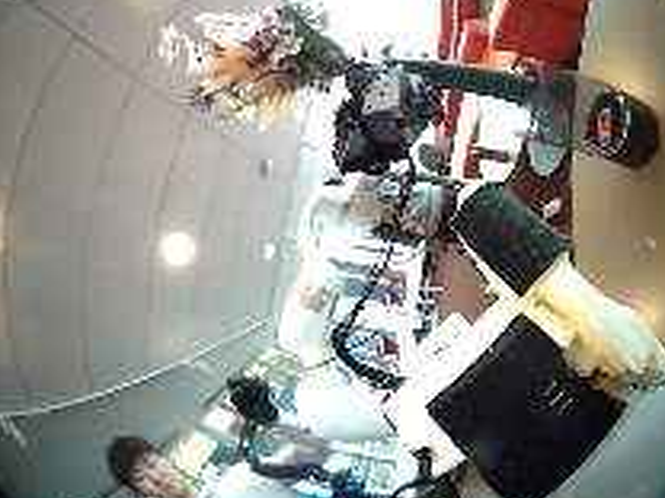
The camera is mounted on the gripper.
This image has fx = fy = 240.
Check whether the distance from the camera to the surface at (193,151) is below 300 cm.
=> Yes
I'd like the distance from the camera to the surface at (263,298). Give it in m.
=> 3.178
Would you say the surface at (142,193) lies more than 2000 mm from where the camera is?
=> No
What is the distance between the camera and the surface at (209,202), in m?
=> 2.029
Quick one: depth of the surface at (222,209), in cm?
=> 219.9
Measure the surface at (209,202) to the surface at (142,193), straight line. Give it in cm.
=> 67.9
